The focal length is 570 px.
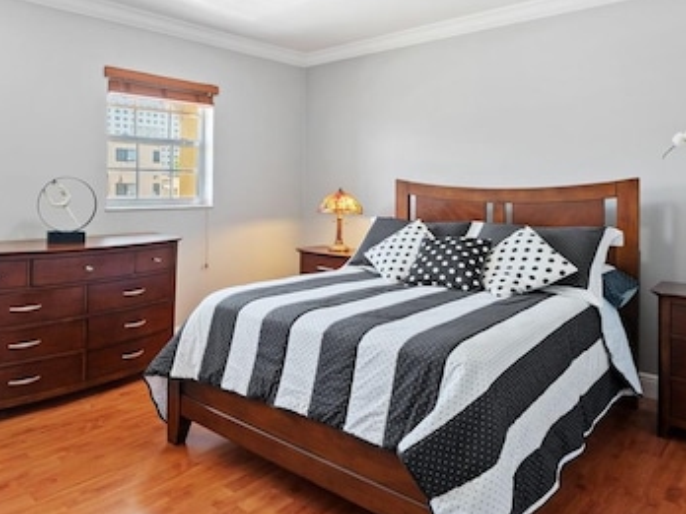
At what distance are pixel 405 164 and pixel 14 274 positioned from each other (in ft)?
9.65

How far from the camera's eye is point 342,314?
235cm

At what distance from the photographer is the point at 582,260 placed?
320cm

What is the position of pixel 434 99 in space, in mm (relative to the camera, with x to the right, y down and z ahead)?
(648, -1183, 4336)

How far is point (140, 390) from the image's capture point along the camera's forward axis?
3.32 m

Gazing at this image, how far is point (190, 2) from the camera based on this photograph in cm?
344

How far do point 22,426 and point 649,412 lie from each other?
3.36 metres

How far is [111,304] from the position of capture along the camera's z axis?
313 cm

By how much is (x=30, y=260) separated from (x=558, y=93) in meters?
3.35

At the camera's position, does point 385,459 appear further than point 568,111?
No

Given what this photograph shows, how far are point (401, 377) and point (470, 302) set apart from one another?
0.88 metres

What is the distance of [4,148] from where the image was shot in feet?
9.75

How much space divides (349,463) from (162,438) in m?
1.09

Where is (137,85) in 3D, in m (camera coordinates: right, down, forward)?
(-1.43, -1.19, 3.67)

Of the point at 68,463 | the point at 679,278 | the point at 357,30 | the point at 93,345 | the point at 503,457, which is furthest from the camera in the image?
the point at 357,30

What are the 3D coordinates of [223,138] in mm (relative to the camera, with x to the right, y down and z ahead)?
(-954, -944, 4366)

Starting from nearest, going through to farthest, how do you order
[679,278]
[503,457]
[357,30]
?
[503,457]
[679,278]
[357,30]

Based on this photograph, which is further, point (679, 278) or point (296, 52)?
point (296, 52)

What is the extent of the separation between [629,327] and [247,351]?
234 cm

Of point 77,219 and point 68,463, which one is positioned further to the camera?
point 77,219

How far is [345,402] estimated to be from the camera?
207 cm

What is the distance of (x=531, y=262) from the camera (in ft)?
10.1

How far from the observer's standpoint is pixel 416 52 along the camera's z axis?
14.4 feet
